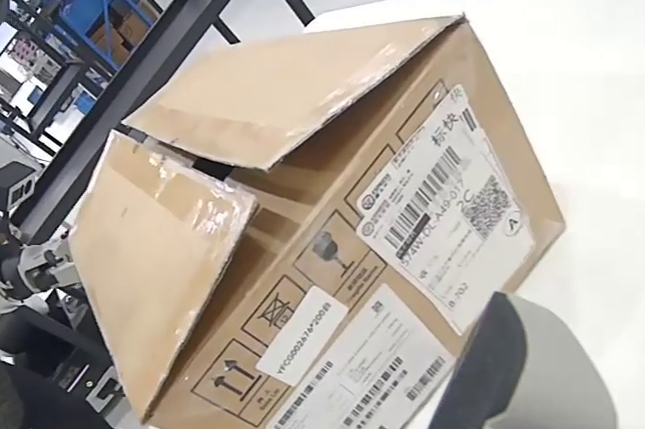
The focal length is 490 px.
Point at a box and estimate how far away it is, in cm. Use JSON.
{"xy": [278, 311], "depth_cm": 22.2}
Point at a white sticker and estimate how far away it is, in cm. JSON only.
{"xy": [385, 363], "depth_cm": 26.5}
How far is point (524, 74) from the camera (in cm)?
37.3
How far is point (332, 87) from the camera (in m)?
0.218
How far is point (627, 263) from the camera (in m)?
0.260
